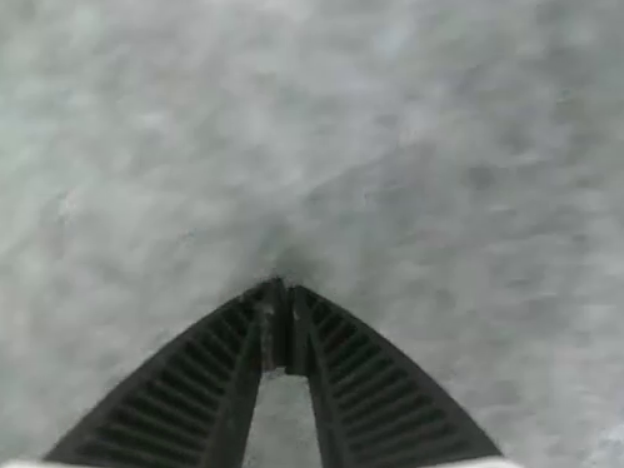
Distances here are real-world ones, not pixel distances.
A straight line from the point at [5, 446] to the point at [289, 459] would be 63 mm long.
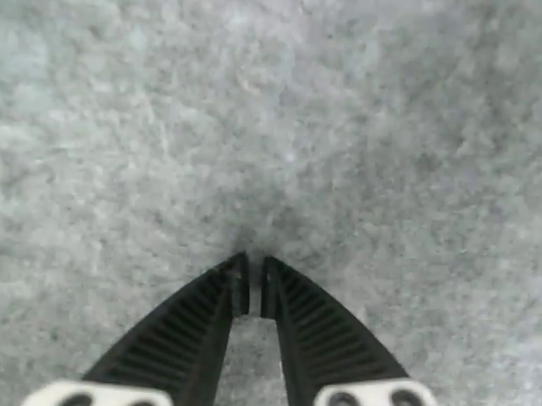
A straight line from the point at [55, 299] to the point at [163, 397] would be 67 mm long.
